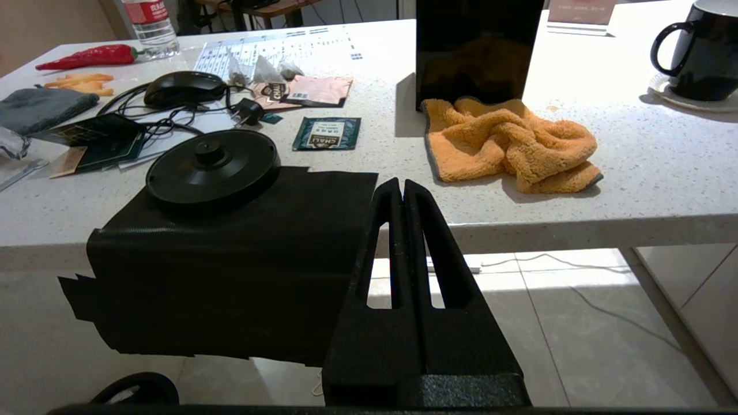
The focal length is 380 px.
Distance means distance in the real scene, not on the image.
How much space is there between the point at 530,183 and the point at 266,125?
1.071 ft

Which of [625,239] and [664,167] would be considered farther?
[664,167]

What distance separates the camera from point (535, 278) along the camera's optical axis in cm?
129.5

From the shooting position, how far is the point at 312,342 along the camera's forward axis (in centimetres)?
41.7

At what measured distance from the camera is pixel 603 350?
1099mm

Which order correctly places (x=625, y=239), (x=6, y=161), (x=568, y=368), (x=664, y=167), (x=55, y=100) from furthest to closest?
1. (x=568, y=368)
2. (x=55, y=100)
3. (x=6, y=161)
4. (x=664, y=167)
5. (x=625, y=239)

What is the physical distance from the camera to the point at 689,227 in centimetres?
33.1

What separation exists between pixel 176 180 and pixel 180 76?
0.245m

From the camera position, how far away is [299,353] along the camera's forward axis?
43.5 cm

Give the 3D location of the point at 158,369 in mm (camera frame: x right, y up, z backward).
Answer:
(-609, -449, -1069)

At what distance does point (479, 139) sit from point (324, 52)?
1.310ft

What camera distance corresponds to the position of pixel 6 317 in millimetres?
696

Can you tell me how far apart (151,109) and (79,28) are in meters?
2.090

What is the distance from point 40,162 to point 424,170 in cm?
47.0

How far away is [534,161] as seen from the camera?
0.338 metres

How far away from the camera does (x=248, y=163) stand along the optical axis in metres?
0.388

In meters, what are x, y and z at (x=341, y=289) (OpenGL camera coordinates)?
(-0.027, -0.073, -0.359)

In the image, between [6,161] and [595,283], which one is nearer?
[6,161]

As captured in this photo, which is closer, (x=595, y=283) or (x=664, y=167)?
(x=664, y=167)

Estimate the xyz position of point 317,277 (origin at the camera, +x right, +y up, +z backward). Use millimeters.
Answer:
(-49, -60, -352)

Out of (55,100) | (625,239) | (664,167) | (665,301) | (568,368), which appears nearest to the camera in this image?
(625,239)

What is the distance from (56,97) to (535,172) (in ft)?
2.276

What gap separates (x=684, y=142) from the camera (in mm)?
398
